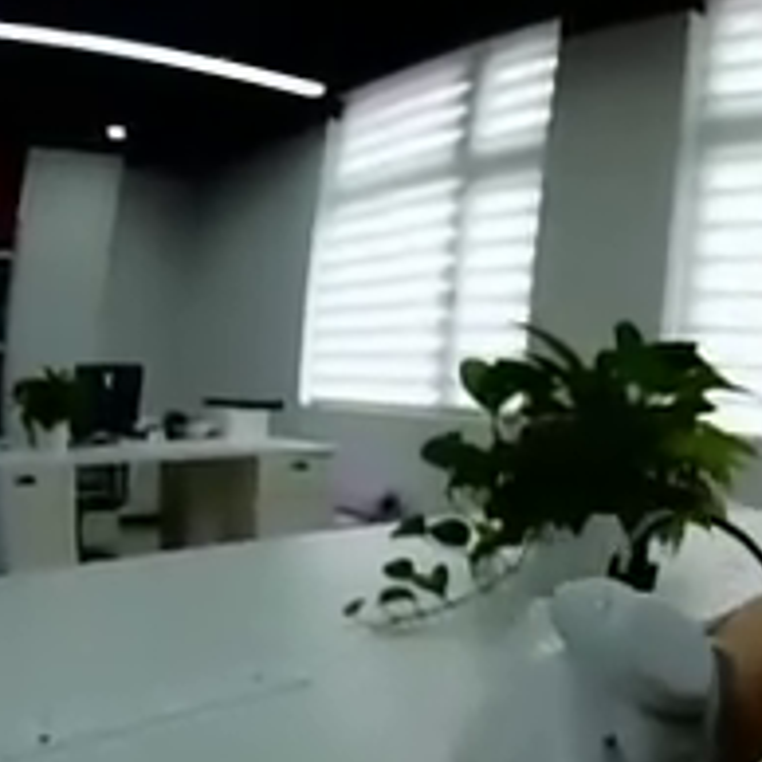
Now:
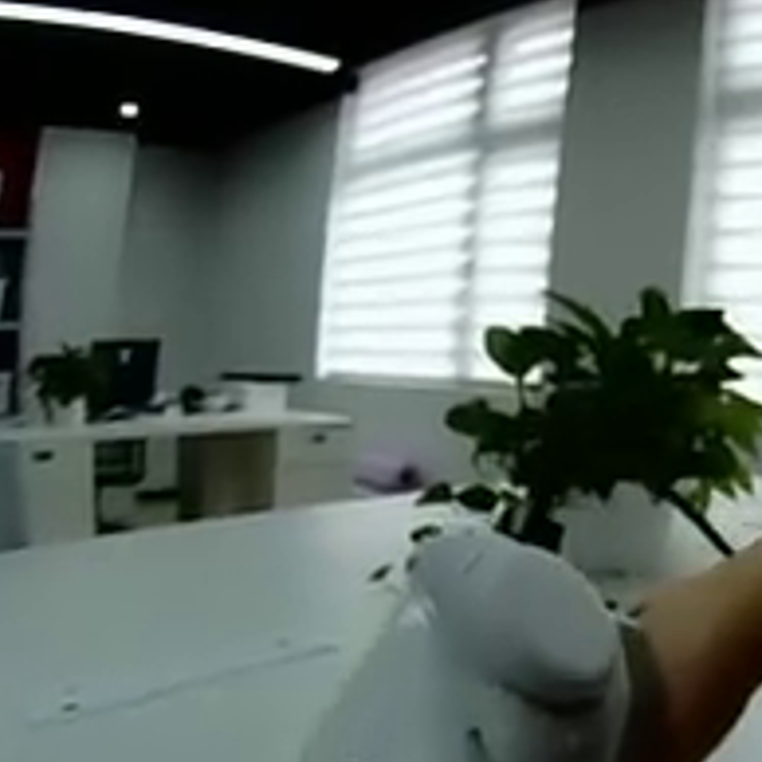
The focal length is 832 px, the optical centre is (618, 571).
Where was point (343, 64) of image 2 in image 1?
[329, 90]
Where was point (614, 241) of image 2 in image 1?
[596, 269]
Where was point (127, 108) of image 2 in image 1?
[114, 130]
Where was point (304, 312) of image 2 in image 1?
[287, 338]
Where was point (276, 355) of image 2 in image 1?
[259, 381]
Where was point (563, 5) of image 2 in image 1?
[548, 33]
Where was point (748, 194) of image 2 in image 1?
[729, 222]
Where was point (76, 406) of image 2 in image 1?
[59, 430]
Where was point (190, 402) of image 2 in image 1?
[173, 428]
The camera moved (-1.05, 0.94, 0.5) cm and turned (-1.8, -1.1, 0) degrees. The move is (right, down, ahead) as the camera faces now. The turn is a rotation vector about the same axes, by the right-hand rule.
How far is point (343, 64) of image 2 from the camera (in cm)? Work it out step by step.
In image 1: (329, 90)
Lens distortion: too large to triangulate
Depth ≈ 339.9 cm
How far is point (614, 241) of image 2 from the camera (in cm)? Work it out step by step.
In image 1: (596, 269)
Lens distortion: too large to triangulate
Depth ≈ 266.7 cm
